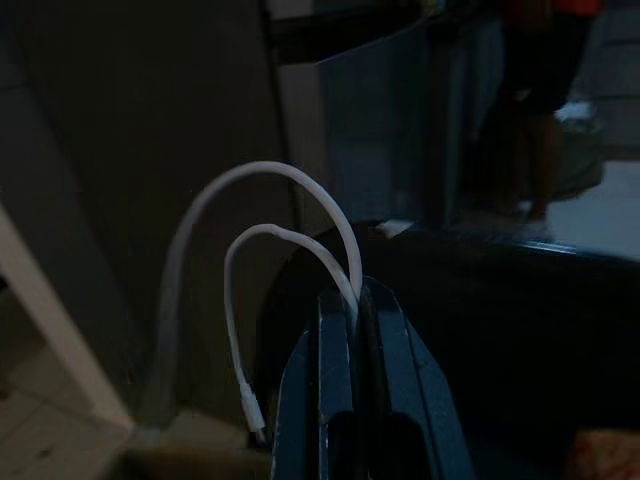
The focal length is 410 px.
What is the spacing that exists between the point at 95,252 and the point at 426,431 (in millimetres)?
913

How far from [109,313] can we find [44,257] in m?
0.184

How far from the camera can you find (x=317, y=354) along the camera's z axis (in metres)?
0.079

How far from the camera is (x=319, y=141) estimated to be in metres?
0.525

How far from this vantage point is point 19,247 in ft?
2.437

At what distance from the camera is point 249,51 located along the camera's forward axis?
0.498 m

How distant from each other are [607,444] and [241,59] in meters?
0.512

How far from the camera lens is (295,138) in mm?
536

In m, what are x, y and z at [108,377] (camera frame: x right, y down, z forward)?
(-0.474, 0.317, 0.893)

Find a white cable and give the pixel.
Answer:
(250, 229)

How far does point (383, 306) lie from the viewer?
87 mm

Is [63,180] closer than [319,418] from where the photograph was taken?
No

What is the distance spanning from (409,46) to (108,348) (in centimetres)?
92.0

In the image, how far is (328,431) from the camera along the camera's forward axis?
2.56 inches

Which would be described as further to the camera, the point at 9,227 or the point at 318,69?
the point at 9,227

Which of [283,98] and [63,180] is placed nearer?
[283,98]

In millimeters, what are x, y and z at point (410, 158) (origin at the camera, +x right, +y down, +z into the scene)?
(206, -177, 941)

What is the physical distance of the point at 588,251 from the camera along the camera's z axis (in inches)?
11.09
